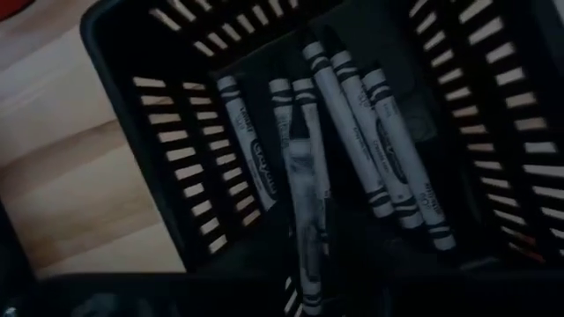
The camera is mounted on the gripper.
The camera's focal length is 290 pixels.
Need to align with the grey crayon at pixel (306, 231): what's my horizontal and vertical correction, in metres? A rough figure will do. -> left: 0.00 / down: 0.01
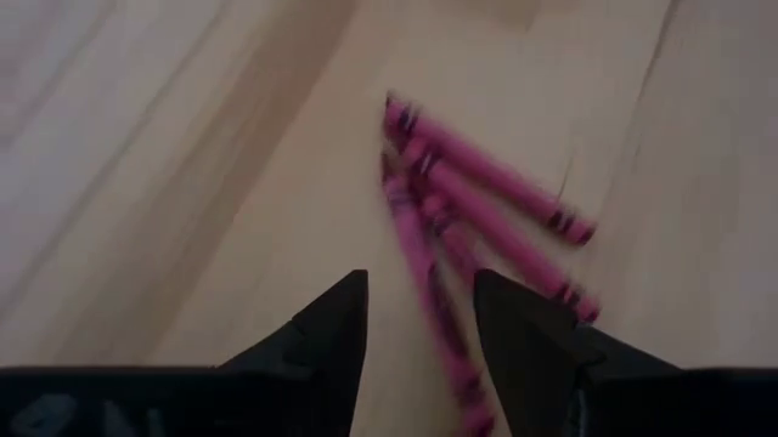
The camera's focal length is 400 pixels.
Need to align with the pink crayons at pixel (488, 219): what's my horizontal and vertical correction, in metres? A rough figure will do. -> right: 0.02 / up: 0.01
